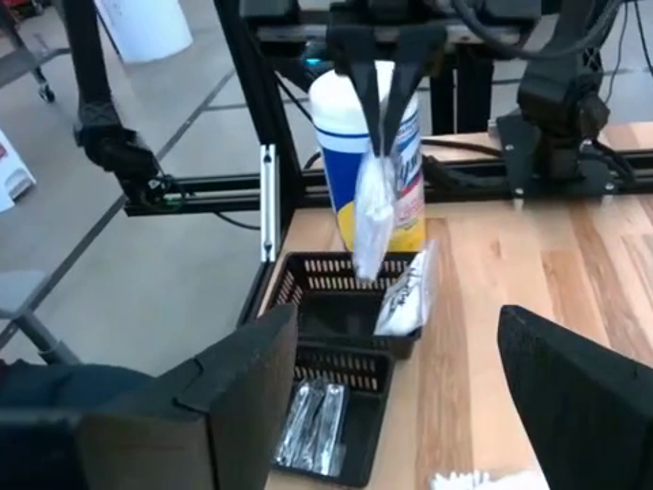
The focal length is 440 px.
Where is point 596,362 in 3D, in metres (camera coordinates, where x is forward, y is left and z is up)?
(0.071, -0.045, -0.020)

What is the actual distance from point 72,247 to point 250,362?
8.003 feet

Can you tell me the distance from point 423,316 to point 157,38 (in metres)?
4.411

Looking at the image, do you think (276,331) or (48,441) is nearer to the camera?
(48,441)

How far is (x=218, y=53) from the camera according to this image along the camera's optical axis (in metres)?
4.026

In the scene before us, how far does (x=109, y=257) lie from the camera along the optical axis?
2.075 meters

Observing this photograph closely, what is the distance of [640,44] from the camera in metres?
2.710

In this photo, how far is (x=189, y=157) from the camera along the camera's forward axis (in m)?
2.640

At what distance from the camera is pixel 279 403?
0.298ft

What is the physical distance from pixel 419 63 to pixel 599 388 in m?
0.249

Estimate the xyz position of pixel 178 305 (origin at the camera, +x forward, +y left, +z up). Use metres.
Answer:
(1.758, 0.570, -0.236)

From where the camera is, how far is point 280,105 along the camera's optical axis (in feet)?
1.812

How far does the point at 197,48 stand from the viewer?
424.2 cm

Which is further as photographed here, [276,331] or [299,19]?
[299,19]

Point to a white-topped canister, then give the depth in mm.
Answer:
(354, 139), 410 mm

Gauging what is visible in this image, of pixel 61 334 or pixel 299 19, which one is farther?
pixel 61 334

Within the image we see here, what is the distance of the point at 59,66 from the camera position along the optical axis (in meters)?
4.371

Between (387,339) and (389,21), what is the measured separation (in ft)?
0.841
